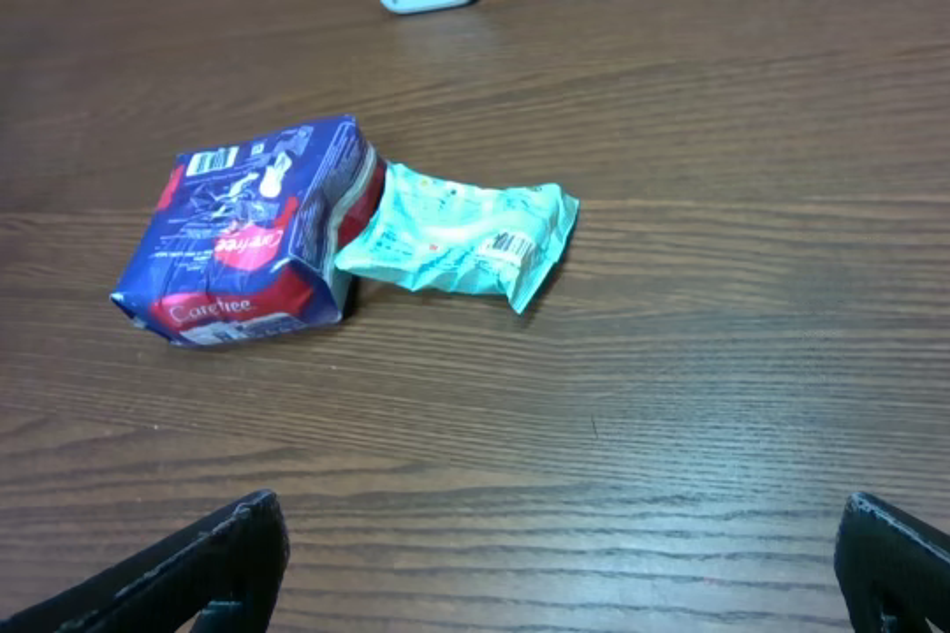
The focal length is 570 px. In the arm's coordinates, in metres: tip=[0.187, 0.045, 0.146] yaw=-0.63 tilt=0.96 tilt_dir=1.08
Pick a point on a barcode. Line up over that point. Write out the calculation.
Barcode: at (208, 160)
Spot straight below the gripper: (635, 590)
Offset right in the picture ~ -0.243 m
Offset up in the picture ~ 0.236 m
Picture right, in the arm's axes = (cos(yaw), sin(yaw)) = (cos(-0.63), sin(-0.63)) = (0.808, -0.589)
Picture up, in the arm's axes = (-sin(yaw), cos(yaw)) = (0.589, 0.808)
Move = offset right * picture right + offset up * picture up = -0.243 * (0.808, -0.589) + 0.236 * (0.589, 0.808) = (-0.057, 0.334) m
Goal = tip + move = (0.187, 0.045) + (-0.057, 0.334) = (0.130, 0.379) m
Distance to move = sqrt((-0.057)**2 + 0.334**2) = 0.339 m
Lined up already (within 0.02 m)? 0.339 >= 0.02, so no
